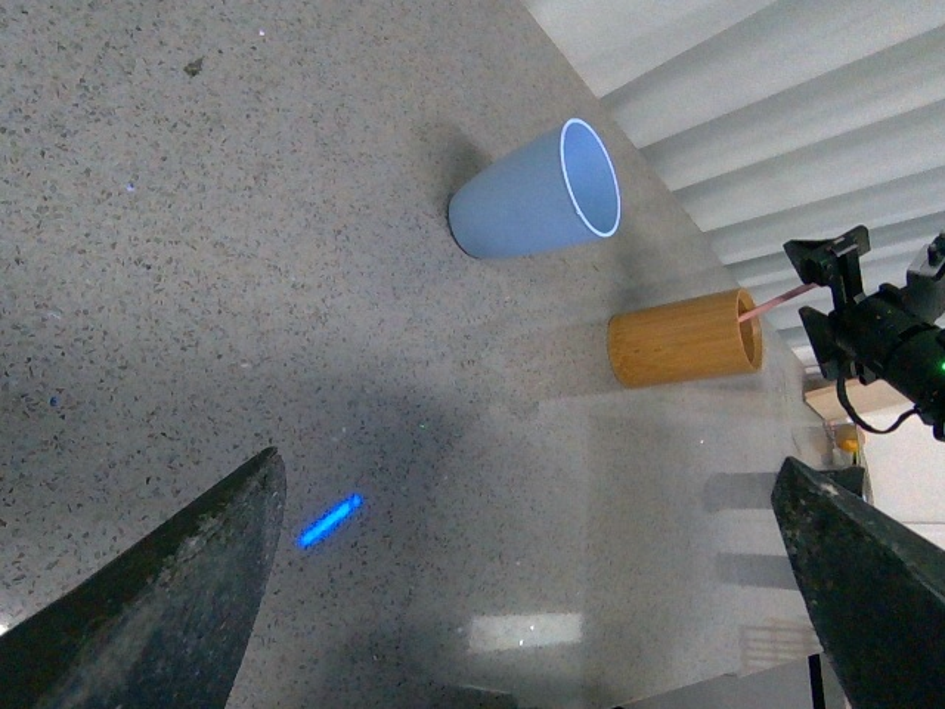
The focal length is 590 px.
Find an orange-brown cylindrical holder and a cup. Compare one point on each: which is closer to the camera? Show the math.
Orange-brown cylindrical holder: pixel (694, 338), depth ≈ 53.4 cm
Cup: pixel (550, 195), depth ≈ 35.9 cm
Comparison: 35.9 < 53.4
Closer: cup
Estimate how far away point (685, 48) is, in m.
0.605
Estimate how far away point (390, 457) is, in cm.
34.3
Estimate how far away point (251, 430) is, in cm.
27.7
